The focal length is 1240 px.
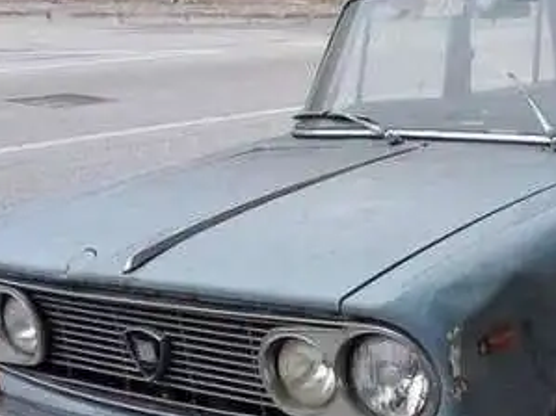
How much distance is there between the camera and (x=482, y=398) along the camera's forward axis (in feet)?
8.63

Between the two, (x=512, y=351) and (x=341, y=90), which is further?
(x=341, y=90)

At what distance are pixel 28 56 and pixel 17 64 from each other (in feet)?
3.33

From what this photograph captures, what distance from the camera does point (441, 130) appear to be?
12.7 feet

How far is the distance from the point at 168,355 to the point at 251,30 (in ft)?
65.7

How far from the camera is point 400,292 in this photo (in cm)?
261

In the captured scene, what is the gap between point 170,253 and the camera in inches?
119

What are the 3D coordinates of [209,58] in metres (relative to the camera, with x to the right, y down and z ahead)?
(-0.92, -2.03, 17.12)

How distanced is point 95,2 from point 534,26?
2303cm

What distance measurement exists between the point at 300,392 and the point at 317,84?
1835 millimetres

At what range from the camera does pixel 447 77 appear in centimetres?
403

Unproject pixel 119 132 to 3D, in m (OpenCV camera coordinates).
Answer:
(-1.30, -0.63, 10.63)

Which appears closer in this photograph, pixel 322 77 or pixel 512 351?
pixel 512 351

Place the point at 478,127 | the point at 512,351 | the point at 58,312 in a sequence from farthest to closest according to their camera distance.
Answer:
1. the point at 478,127
2. the point at 58,312
3. the point at 512,351

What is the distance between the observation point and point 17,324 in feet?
10.9

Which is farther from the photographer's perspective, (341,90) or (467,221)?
(341,90)

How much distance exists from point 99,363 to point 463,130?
136 centimetres

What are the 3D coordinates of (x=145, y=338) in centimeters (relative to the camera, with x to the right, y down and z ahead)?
(-31, 31, 301)

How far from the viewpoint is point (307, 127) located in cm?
430

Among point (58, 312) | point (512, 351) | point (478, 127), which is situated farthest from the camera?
point (478, 127)

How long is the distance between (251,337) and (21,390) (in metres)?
0.82

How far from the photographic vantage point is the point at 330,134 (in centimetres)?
417

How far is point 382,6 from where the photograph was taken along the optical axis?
434 centimetres
